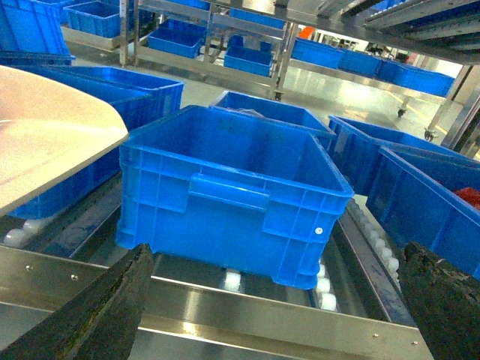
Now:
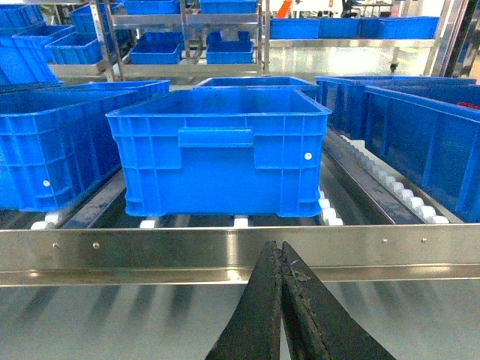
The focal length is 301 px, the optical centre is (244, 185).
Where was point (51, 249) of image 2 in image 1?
[23, 270]
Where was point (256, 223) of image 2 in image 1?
[247, 280]
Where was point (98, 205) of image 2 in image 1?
[86, 227]
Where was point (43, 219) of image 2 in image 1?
[21, 226]
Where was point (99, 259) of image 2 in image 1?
[74, 290]
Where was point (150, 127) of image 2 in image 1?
[162, 164]
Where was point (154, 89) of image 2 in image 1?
[167, 92]
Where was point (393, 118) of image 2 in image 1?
[402, 189]
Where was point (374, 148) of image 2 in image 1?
[375, 210]
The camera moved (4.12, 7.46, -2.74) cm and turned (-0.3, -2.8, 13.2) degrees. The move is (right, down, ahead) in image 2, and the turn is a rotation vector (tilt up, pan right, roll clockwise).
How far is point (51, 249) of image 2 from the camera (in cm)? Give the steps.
Match in image 1: (23, 270)
Lens distortion: small
With the camera's turn undone = (23, 270) rotated by (0.3, 2.8, -13.2) degrees = (69, 311)
Shift in y = 311 - 249 = 62 px
Pixels from centre = 311 - 185 = 126 px
Depth = (focal length × move down - pixels from centre × move ahead) / shift = (301 × 7.46 - 126 × (-2.74)) / 62 = (2245.46 - (-345.24)) / 62 = 2590.7 / 62 = 41.8 cm
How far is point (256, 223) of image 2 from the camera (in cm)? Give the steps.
Match in image 1: (247, 280)
Lens distortion: small
With the camera's turn undone = (247, 280) rotated by (0.3, 2.8, -13.2) degrees = (283, 274)
Shift in y = 274 - 223 = 51 px
Pixels from centre = 274 - 185 = 89 px
Depth = (focal length × move down - pixels from centre × move ahead) / shift = (301 × 7.46 - 89 × (-2.74)) / 51 = (2245.46 - (-243.86)) / 51 = 2489.32 / 51 = 48.8 cm
